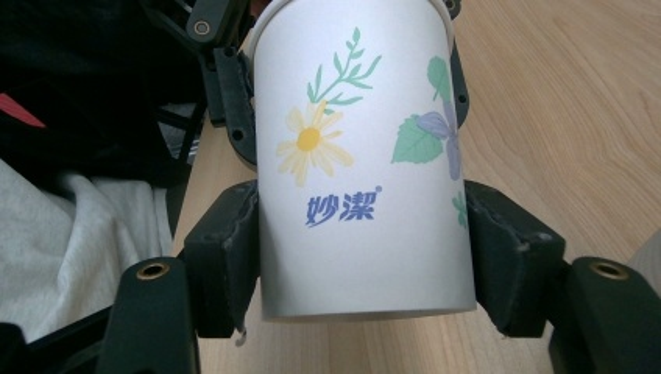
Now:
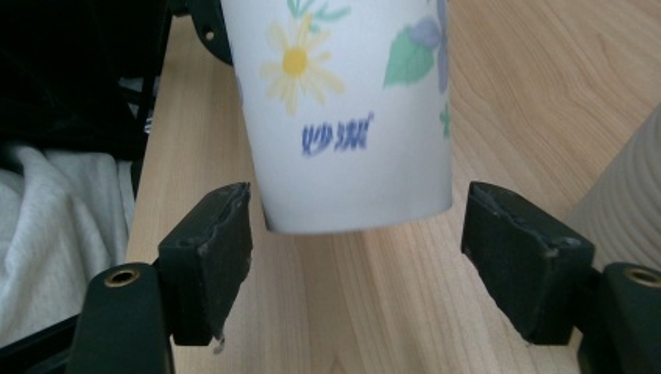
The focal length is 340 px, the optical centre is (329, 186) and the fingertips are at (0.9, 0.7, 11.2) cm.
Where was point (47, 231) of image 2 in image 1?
[95, 251]
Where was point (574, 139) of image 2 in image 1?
[612, 201]
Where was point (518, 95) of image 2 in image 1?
[552, 152]
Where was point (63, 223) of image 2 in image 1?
[108, 245]
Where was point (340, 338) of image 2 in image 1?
out of view
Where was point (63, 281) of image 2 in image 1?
[107, 296]
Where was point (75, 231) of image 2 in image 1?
[118, 252]
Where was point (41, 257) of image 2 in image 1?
[90, 274]
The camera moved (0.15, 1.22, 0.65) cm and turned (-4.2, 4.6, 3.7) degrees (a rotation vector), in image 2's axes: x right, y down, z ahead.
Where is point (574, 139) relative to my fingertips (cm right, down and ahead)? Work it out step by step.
Same point in image 1: (612, 201)
Lens distortion: small
Without the rotation = (612, 201) rotated by (4.2, -4.6, -3.7) degrees = (569, 160)
Parallax in y = 160 − 139 = 21 px
Pixels from centre = 160 − 186 = -26 px
Depth = (focal length × move down − pixels from centre × move ahead) ÷ parallax = (340 × 1.22 − (-26) × 0.65) ÷ 21 = (414.8 − (-16.9)) ÷ 21 = 431.7 ÷ 21 = 20.6 cm
Right of the camera ≈ 15.0 cm
Down from the camera ≈ -2.9 cm
Offset = (right, down, depth) − fingertips = (15.0, -2.9, 20.6) − (0.9, 0.7, 11.2) = (14.1, -3.6, 9.4) cm
Between the fingers? no
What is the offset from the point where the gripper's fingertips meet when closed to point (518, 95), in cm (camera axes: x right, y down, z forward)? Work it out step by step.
Same point in image 1: (552, 152)
Lens distortion: small
Without the rotation = (552, 152) rotated by (4.2, -4.6, -3.7) degrees = (514, 116)
Parallax in y = 116 − 95 = 21 px
Pixels from centre = 116 − 186 = -70 px
Depth = (focal length × move down − pixels from centre × move ahead) ÷ parallax = (340 × 1.22 − (-70) × 0.65) ÷ 21 = (414.8 − (-45.5)) ÷ 21 = 460.3 ÷ 21 = 21.9 cm
Right of the camera = (x − centre x) × depth ÷ focal length = (518 − 329) × 21.9 ÷ 340 = 12.2 cm
Down from the camera = (y − centre y) × depth ÷ focal length = (95 − 186) × 21.9 ÷ 340 = -5.9 cm
Offset = (right, down, depth) − fingertips = (12.2, -5.9, 21.9) − (0.9, 0.7, 11.2) = (11.3, -6.6, 10.7) cm
Between the fingers? no
